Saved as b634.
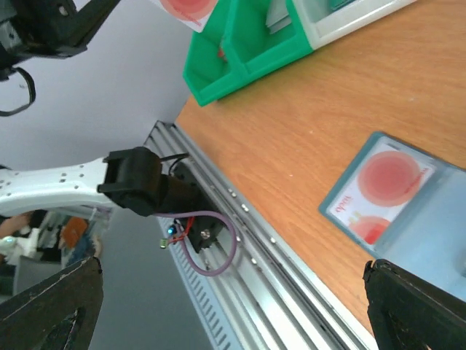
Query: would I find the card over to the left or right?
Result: Right
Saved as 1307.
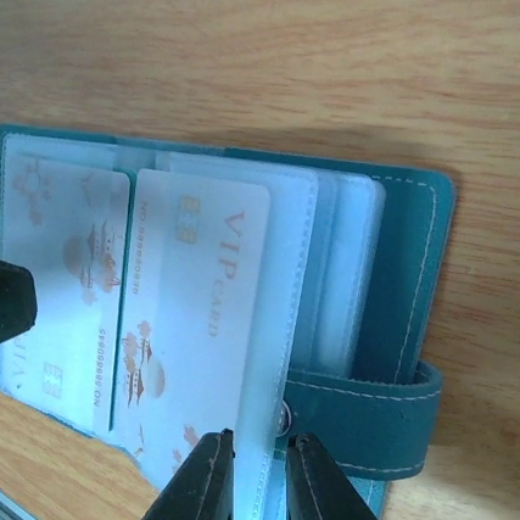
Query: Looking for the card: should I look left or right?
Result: Left
